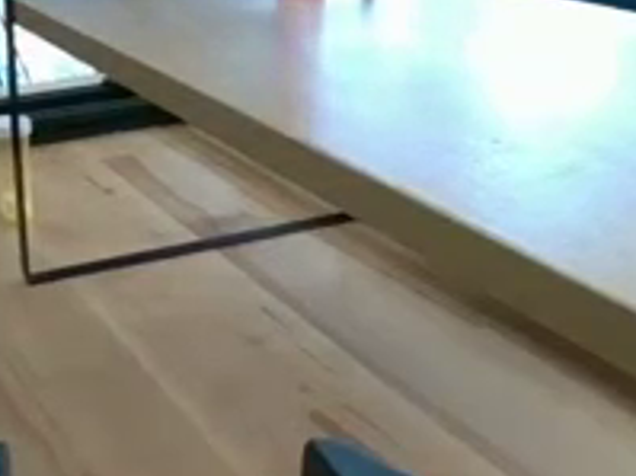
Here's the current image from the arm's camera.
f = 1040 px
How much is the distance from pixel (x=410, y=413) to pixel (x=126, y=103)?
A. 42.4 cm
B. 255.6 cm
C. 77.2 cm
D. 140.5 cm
A. 42.4 cm
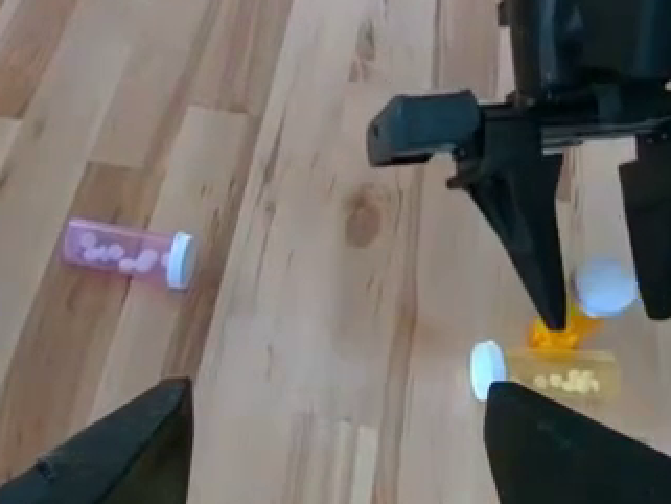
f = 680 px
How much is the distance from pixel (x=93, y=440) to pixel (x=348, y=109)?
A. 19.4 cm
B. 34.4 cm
B. 34.4 cm
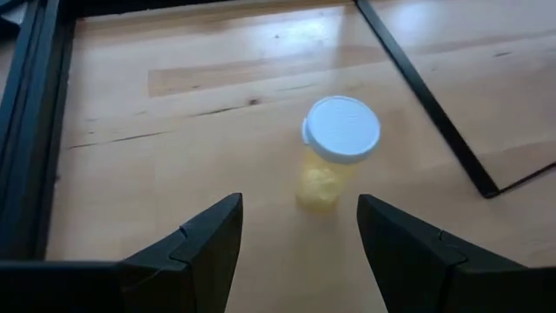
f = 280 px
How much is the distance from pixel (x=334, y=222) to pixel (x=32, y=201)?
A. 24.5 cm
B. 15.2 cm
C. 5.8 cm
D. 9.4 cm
B. 15.2 cm
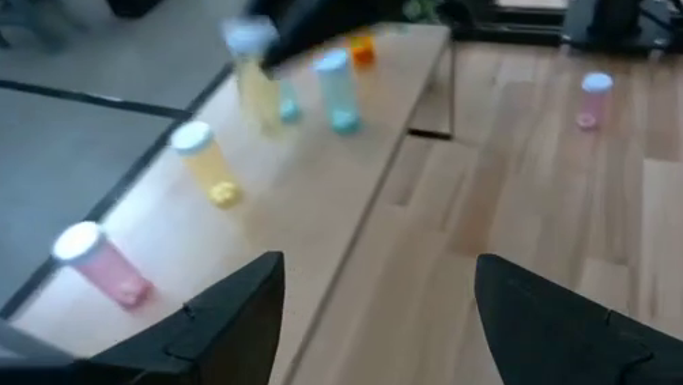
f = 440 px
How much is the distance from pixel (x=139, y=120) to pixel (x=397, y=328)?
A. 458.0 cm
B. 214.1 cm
B. 214.1 cm
